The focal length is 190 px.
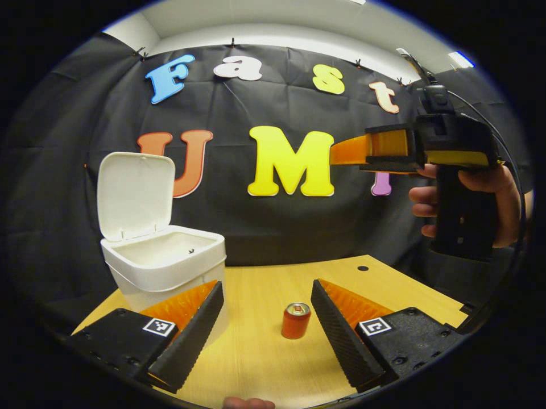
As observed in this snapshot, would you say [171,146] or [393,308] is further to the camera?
[171,146]

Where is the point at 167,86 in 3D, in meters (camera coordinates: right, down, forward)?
(-0.471, -0.613, 0.545)

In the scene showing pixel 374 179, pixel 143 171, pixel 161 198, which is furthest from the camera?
pixel 374 179

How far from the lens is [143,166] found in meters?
0.289

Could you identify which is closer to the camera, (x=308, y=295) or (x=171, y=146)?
(x=308, y=295)

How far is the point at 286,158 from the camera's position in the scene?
0.639m

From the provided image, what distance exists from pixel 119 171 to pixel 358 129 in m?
0.846

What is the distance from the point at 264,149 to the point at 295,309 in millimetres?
570

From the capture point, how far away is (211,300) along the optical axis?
0.353 ft

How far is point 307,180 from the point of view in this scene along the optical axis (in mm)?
656

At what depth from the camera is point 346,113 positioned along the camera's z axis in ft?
2.237

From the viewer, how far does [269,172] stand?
0.633m

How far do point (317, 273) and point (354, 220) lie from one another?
0.962ft

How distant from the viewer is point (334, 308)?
9.2 centimetres

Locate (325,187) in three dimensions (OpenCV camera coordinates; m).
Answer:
(0.198, -0.075, 0.669)

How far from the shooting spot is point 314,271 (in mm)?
669

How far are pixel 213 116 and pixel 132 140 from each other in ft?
1.166

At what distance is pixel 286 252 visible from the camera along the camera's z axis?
69.6 cm

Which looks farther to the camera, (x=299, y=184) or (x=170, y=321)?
(x=299, y=184)

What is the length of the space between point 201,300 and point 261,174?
0.562 m

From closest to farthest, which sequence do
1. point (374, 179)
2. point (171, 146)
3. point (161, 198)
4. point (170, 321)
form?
point (170, 321)
point (161, 198)
point (171, 146)
point (374, 179)

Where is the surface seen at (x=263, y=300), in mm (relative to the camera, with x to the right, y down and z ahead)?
(-28, 329, 477)

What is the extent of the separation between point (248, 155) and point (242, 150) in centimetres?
3.3
